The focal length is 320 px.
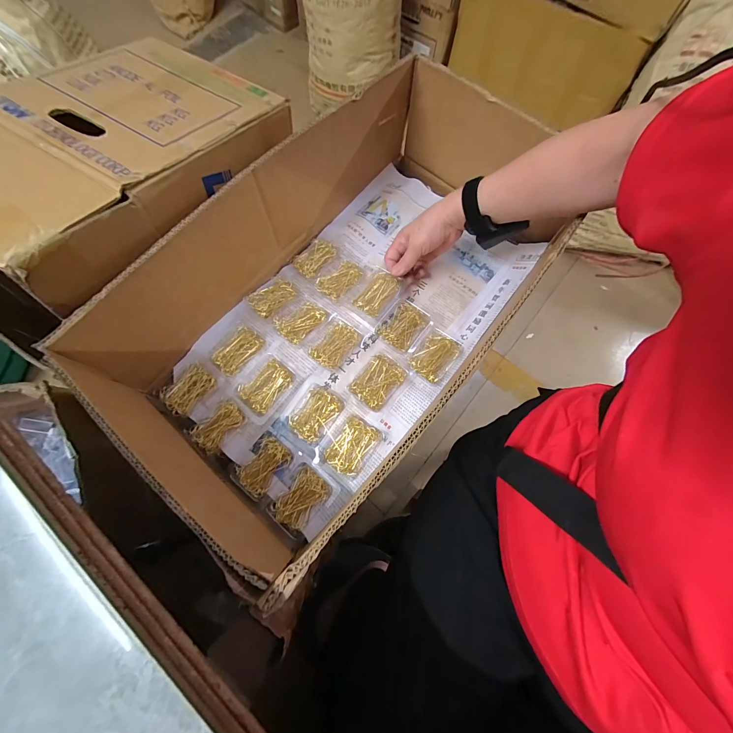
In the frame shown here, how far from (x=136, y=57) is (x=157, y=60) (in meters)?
0.033

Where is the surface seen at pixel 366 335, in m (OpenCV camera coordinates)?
(0.000, -0.047, 0.489)

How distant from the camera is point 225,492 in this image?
397 mm

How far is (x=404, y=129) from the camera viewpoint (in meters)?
0.548

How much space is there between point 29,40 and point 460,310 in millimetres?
1128

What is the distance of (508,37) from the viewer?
3.681ft

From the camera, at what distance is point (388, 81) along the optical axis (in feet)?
1.439

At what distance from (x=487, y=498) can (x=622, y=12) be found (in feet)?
4.567

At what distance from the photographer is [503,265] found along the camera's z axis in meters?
0.525

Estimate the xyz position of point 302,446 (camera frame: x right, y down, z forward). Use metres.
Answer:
(-0.087, 0.109, 0.437)

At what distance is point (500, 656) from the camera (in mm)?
313

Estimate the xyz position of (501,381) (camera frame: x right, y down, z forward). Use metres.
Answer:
(0.435, 0.047, 1.044)

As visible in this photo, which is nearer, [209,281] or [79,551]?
[79,551]

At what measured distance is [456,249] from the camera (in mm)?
544

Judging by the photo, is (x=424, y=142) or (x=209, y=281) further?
(x=424, y=142)

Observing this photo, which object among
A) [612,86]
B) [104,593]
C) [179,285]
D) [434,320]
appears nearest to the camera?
[104,593]

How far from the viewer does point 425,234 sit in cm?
44.5

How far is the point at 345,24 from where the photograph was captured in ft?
3.597

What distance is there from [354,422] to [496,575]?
0.233m

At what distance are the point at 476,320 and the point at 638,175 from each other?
266 mm

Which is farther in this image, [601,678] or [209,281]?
[209,281]

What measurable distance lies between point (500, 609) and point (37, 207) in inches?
25.98

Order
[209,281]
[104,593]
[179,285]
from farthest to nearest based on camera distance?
1. [209,281]
2. [179,285]
3. [104,593]
